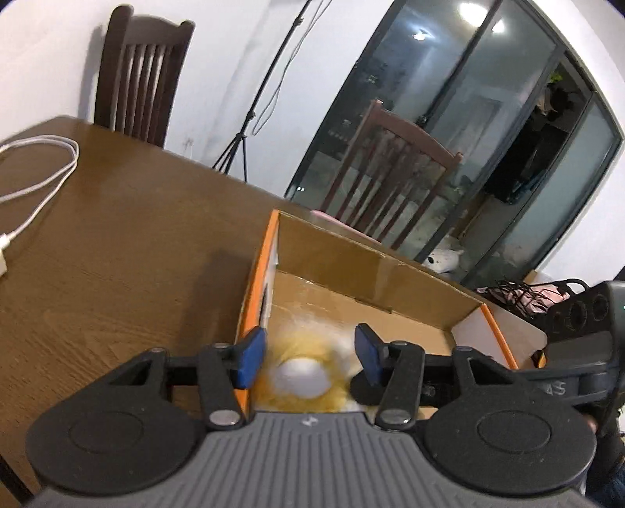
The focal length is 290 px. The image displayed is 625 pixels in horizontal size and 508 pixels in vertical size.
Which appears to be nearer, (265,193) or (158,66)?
(265,193)

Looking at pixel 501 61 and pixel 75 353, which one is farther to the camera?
pixel 501 61

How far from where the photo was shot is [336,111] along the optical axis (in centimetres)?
166.0

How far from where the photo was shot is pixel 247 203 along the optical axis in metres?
0.419

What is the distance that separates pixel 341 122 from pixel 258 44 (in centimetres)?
72.3

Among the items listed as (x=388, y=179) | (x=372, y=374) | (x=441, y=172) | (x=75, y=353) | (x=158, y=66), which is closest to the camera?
(x=372, y=374)

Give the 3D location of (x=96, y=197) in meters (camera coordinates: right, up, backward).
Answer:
(-0.259, 0.077, -0.275)

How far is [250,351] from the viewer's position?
109 mm

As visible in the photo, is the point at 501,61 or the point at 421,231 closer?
the point at 501,61

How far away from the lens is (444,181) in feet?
3.340

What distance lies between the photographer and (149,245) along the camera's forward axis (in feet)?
0.883

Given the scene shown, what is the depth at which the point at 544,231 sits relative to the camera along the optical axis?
1.990 meters

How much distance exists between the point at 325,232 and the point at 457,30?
1.950 metres

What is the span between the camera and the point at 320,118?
1583 mm

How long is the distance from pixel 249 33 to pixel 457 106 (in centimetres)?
136.9

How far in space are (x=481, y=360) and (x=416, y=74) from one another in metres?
1.943

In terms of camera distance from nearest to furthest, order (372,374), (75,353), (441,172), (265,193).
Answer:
(372,374) → (75,353) → (265,193) → (441,172)

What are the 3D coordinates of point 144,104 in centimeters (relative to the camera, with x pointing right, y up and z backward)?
(-45.9, 43.2, -62.0)

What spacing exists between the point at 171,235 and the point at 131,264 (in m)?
0.065

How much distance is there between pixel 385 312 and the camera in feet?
1.218

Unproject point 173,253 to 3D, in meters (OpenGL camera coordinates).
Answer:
(-0.143, 0.009, -0.279)

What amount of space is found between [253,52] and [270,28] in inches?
6.80

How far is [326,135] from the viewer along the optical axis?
1.759 m
